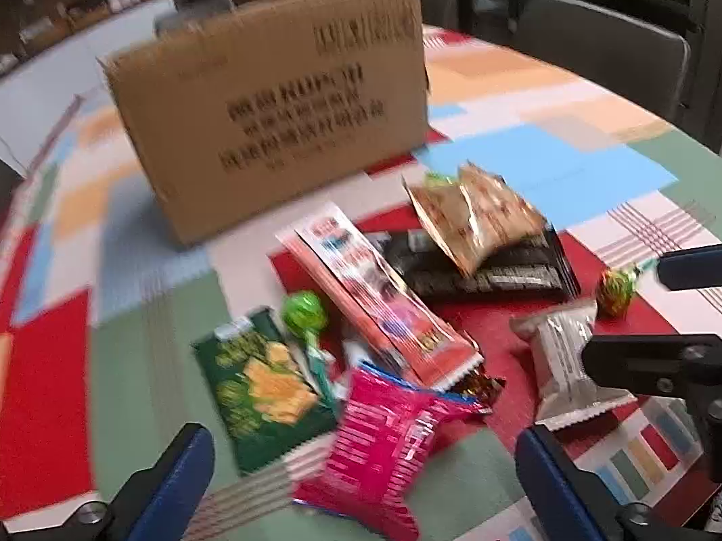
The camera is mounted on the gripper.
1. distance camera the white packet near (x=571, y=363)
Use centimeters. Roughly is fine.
about 17 centimeters
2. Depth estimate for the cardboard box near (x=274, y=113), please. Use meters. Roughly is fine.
about 0.26 meters
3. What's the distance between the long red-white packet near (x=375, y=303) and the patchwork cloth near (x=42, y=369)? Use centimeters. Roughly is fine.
about 25 centimeters
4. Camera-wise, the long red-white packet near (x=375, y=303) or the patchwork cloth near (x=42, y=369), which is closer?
the long red-white packet
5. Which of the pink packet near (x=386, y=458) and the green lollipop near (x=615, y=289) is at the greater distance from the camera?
the green lollipop
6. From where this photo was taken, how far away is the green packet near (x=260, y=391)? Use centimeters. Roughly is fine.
about 20 centimeters
